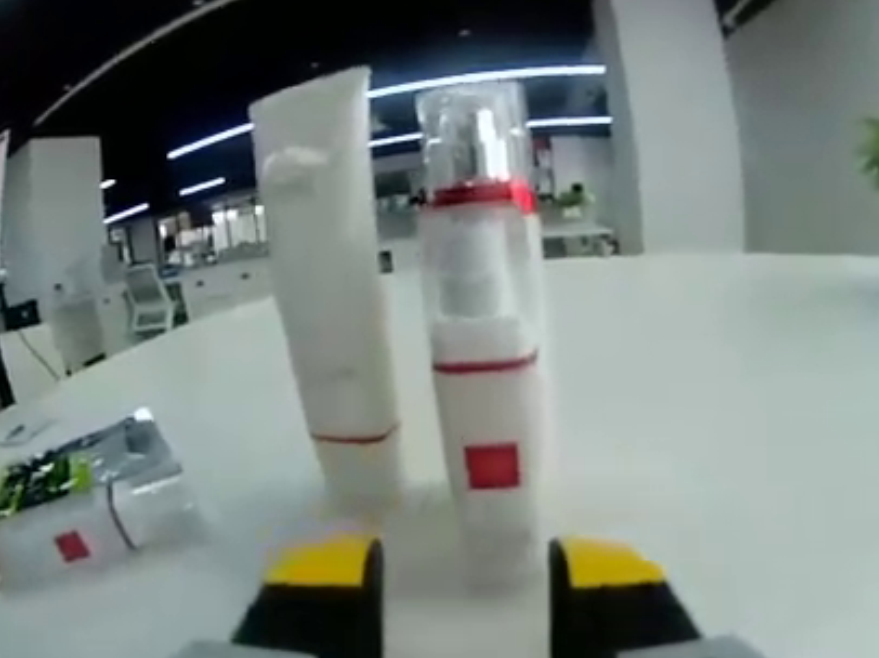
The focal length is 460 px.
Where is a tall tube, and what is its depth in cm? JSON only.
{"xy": [479, 224], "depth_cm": 11.0}
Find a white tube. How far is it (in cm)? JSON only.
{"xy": [312, 126], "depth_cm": 15.8}
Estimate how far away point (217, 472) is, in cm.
22.9
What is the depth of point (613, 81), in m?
2.440
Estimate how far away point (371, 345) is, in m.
0.178
